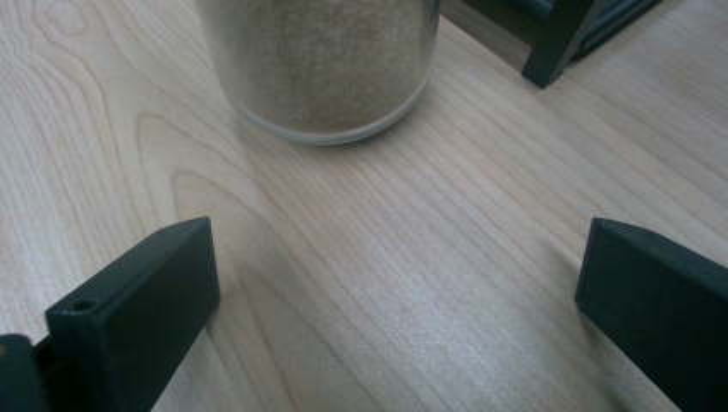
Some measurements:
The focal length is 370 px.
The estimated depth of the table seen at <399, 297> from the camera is 0.07m.
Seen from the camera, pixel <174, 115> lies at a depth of 0.08m.
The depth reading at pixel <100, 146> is 0.08m.
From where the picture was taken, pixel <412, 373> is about 0.06m away.
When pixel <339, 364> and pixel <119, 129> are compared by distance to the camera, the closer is pixel <339, 364>.
